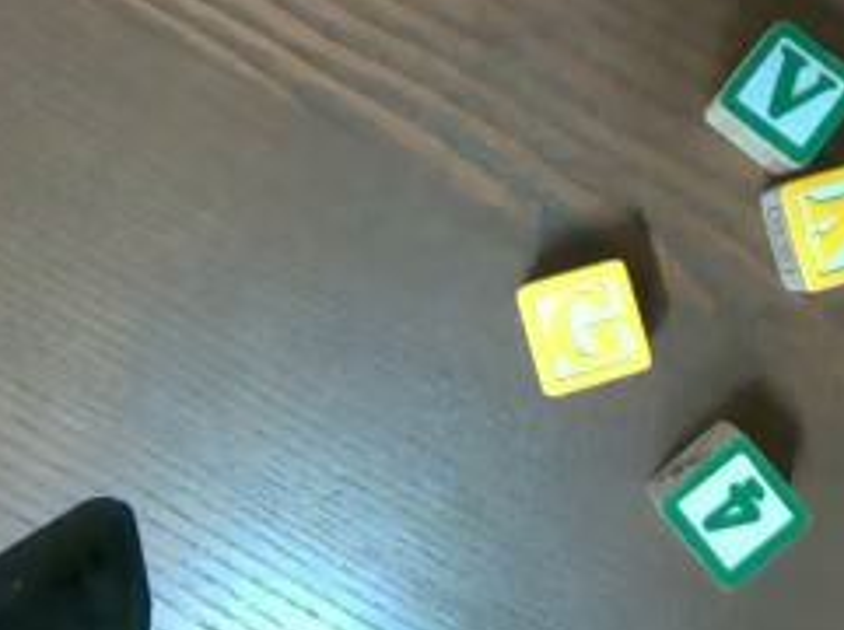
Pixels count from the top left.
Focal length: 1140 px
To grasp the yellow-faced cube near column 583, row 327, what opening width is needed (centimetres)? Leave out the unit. 3.1
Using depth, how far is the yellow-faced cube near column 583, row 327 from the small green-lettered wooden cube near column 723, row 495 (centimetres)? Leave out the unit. 5.8
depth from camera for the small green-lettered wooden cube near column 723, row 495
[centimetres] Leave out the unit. 30.1
